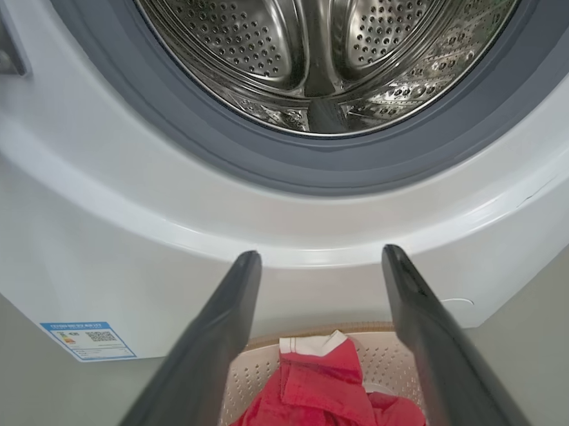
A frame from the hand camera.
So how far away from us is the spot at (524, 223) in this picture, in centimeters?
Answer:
27.3 cm
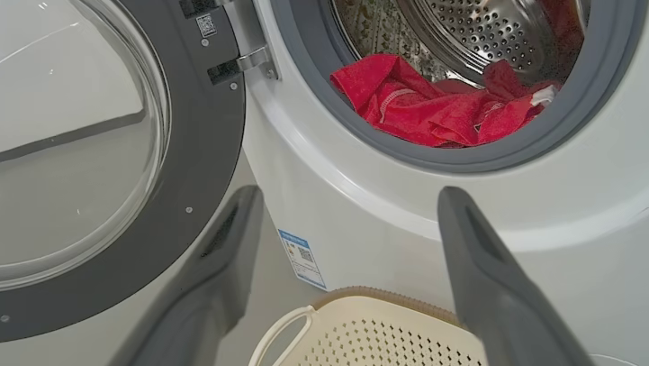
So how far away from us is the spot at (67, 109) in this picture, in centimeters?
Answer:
38.4 cm
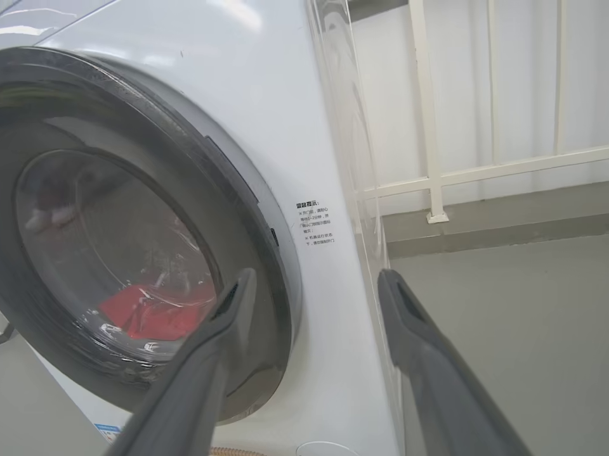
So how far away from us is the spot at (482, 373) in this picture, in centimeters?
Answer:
59.8 cm
